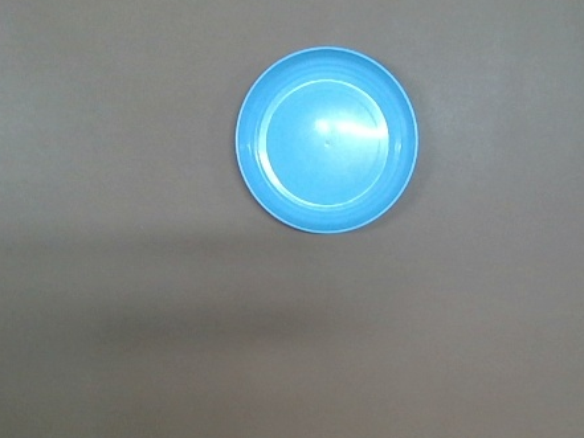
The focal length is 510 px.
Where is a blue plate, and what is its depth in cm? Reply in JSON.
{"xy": [327, 123], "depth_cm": 56.8}
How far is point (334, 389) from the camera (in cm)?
63.4
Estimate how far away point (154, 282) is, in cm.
60.9
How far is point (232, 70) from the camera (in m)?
0.562
